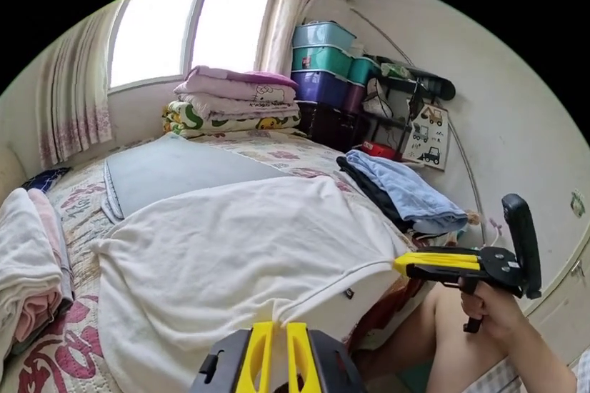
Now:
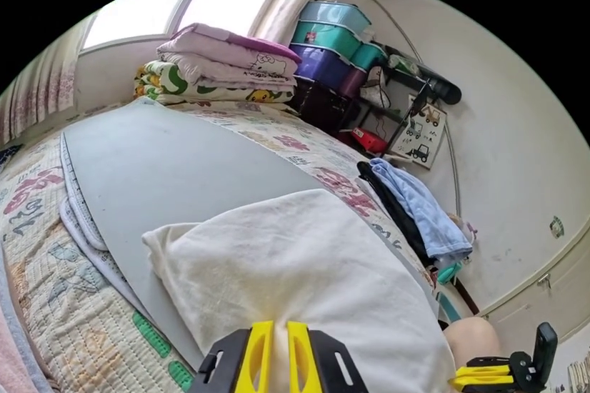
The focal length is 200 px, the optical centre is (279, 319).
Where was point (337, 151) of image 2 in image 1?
[330, 157]
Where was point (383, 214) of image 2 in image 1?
[358, 193]
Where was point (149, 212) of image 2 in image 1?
[150, 198]
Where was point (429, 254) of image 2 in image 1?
[403, 217]
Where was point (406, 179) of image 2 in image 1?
[381, 162]
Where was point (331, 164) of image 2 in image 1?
[316, 165]
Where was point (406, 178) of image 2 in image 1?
[382, 162]
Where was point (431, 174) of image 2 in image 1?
[446, 176]
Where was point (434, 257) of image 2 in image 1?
[410, 219]
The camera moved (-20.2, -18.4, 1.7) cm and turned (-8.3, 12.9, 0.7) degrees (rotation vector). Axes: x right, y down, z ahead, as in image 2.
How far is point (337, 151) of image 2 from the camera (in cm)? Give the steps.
Match in image 1: (330, 157)
Lens distortion: too large to triangulate
Estimated depth ~ 80.0 cm
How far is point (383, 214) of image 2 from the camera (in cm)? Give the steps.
Match in image 1: (358, 193)
Lens distortion: too large to triangulate
Estimated depth ~ 55.8 cm
